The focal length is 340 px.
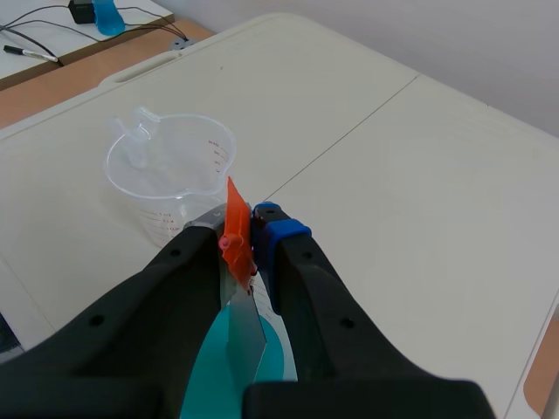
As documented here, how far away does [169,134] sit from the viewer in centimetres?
28.4

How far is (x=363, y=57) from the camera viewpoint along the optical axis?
498 mm

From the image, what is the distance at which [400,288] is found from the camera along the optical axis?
0.948 ft

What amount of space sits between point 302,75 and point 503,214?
0.296 metres

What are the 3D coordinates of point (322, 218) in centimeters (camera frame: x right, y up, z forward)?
(3.6, -1.0, 32.6)

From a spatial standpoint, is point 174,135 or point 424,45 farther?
point 424,45

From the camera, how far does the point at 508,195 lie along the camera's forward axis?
0.356m

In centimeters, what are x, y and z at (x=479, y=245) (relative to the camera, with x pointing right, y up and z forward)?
(18.2, -3.6, 31.8)

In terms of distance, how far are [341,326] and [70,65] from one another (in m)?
0.978

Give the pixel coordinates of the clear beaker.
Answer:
(170,170)

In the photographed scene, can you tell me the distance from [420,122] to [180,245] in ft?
1.291

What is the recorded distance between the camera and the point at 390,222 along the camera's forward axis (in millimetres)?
328

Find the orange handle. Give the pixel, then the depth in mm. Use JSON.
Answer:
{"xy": [233, 216], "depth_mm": 113}

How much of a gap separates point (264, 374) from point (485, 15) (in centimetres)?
57.1

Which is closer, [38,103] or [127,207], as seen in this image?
[127,207]

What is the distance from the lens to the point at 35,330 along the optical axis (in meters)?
0.250

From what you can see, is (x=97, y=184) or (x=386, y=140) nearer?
(x=97, y=184)

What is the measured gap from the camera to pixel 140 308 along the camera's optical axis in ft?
0.227

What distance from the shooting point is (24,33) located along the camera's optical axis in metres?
0.847
